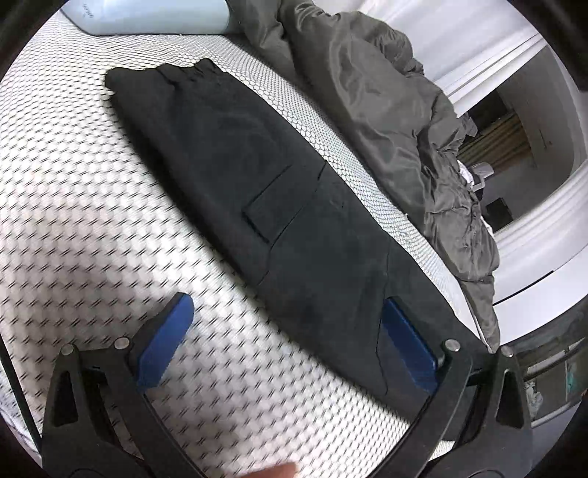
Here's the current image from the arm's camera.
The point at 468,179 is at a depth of 99.0 centimeters.
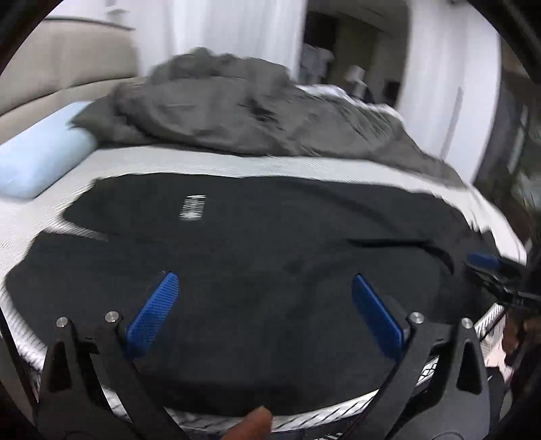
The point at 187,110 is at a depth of 51.3 centimeters.
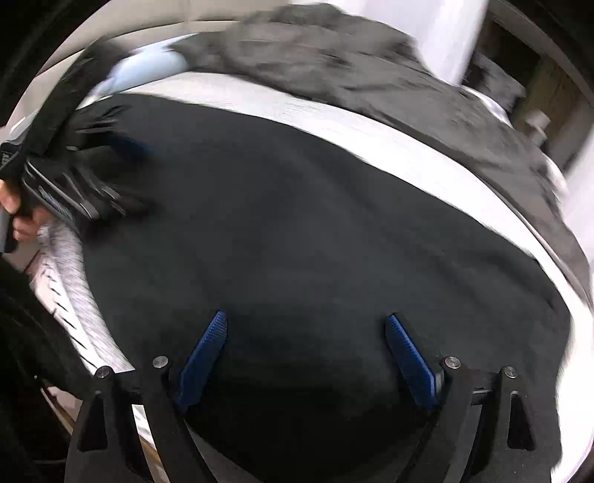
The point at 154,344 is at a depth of 10.4 centimeters.
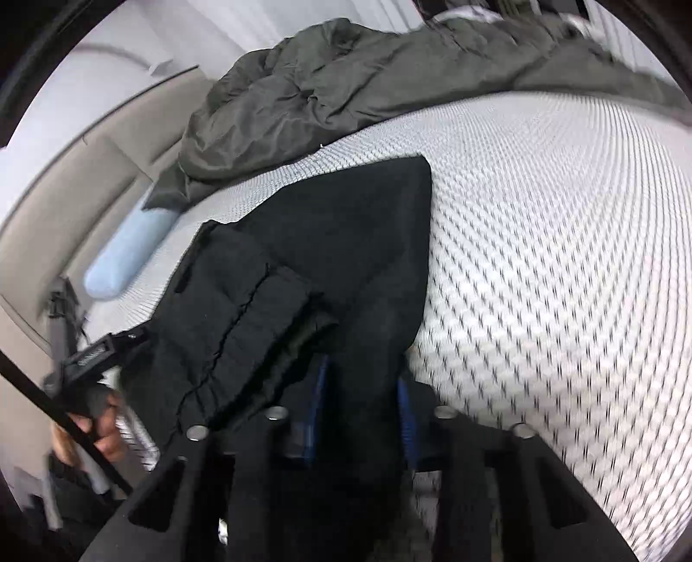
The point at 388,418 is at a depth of 10.8 centimeters.
